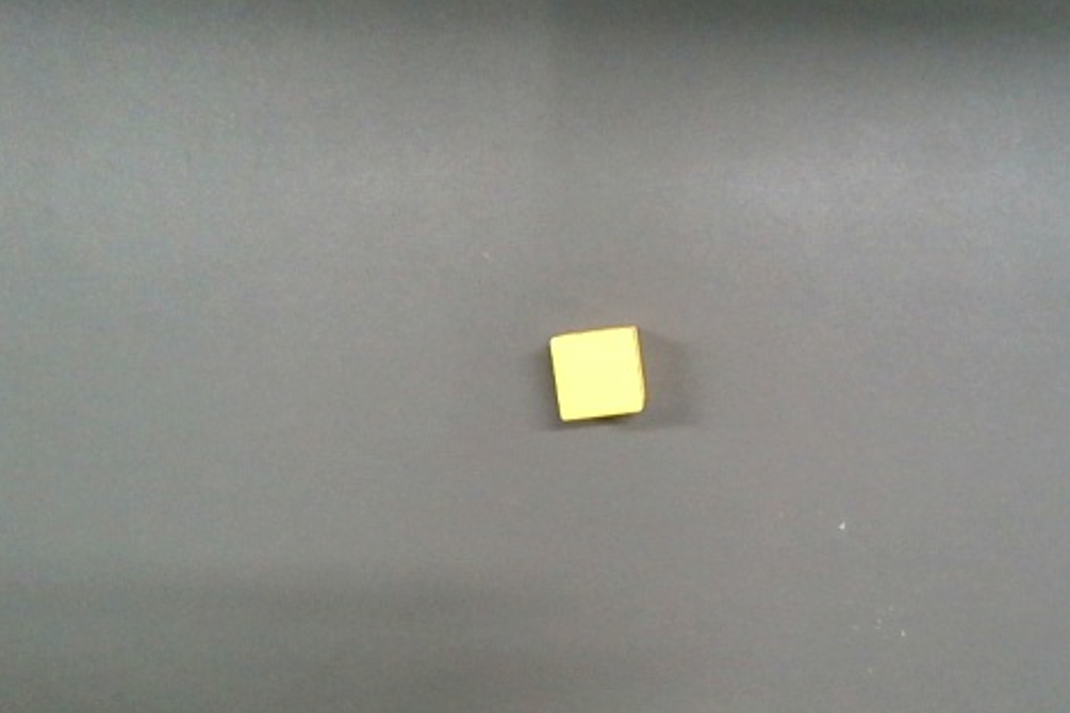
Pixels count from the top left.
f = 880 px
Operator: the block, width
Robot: 5.1cm
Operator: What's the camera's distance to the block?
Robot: 53.0cm
